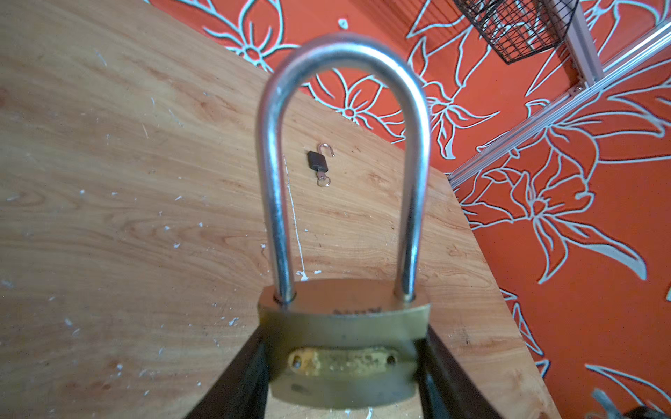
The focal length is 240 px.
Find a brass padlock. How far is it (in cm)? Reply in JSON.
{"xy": [334, 354], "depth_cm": 7.6}
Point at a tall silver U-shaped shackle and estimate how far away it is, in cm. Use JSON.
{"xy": [336, 50], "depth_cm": 5.4}
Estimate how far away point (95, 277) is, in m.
0.170
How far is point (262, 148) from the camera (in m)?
0.061
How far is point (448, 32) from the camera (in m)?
0.461
